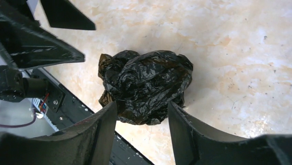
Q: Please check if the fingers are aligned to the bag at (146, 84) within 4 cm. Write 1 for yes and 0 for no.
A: 1
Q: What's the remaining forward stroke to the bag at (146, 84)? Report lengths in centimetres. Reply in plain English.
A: 4.1 cm more.
